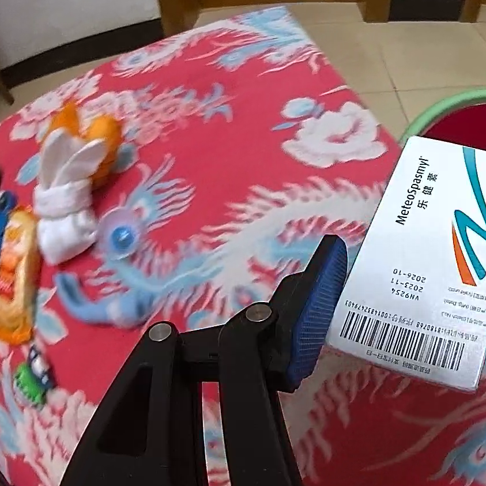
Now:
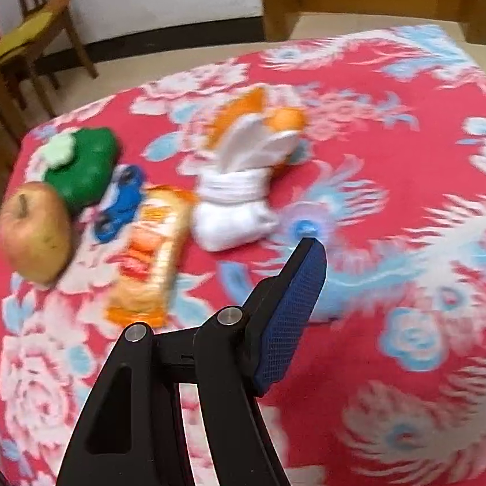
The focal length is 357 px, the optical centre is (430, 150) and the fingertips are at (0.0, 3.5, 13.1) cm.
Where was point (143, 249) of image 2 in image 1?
[8, 269]
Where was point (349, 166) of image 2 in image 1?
[165, 167]
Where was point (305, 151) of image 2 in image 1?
[132, 156]
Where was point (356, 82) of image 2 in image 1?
[189, 78]
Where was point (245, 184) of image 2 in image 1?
[64, 197]
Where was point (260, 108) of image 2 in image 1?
[75, 121]
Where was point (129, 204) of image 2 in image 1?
[2, 229]
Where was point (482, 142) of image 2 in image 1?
[298, 125]
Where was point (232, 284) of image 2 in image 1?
[62, 294]
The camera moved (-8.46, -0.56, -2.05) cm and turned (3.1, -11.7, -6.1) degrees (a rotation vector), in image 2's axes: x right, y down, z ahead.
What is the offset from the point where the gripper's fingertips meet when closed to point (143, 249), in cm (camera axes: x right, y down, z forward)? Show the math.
Same point in image 1: (8, 269)
Lens distortion: too large to triangulate
Depth ≈ 15.9 cm
Right of the camera ≈ -17.6 cm
Down from the camera ≈ 6.1 cm
From the fingertips = (right, down, depth) − fingertips = (-17.6, 6.1, 15.9) − (0.0, 3.5, 13.1) = (-17.6, 2.6, 2.8) cm
Would closing now pinch that exact spot? no
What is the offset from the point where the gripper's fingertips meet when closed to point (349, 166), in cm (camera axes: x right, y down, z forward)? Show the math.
Same point in image 1: (165, 167)
Lens distortion: too large to triangulate
Depth ≈ 25.3 cm
Right of the camera ≈ -5.9 cm
Down from the camera ≈ 1.2 cm
From the fingertips = (right, down, depth) − fingertips = (-5.9, 1.2, 25.3) − (0.0, 3.5, 13.1) = (-5.9, -2.3, 12.2) cm
Would closing now pinch that exact spot? no
